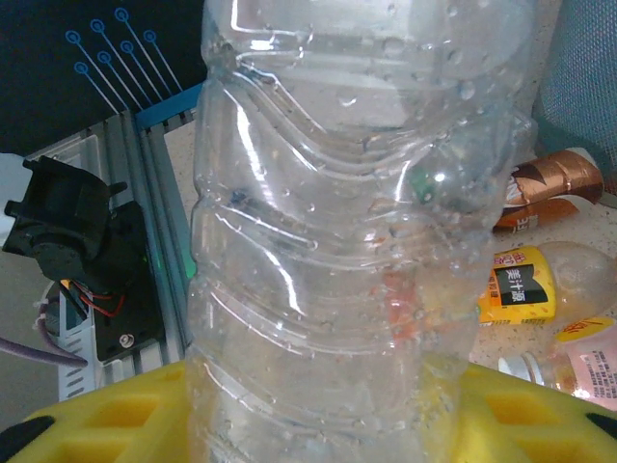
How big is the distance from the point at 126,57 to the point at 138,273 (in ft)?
1.15

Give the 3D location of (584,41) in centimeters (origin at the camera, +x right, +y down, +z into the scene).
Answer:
(20.8, -14.6, 28.3)

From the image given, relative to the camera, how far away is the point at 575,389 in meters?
0.24

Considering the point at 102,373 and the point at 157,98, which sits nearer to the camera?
the point at 102,373

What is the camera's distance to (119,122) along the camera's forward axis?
0.60 meters

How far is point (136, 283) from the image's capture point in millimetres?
411

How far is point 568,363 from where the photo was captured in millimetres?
247

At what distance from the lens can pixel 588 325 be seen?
25.6cm

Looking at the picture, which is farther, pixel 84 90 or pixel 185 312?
pixel 84 90

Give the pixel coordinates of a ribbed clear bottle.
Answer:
[337, 193]

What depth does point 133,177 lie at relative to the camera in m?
0.53

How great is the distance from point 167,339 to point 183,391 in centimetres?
34.1

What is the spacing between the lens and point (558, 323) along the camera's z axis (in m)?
0.28

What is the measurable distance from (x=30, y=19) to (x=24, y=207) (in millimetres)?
345

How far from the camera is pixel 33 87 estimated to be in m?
0.54

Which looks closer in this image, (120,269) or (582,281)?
(582,281)

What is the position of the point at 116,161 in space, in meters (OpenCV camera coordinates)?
(-0.284, -0.108, 0.550)

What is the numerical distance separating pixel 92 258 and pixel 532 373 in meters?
0.37
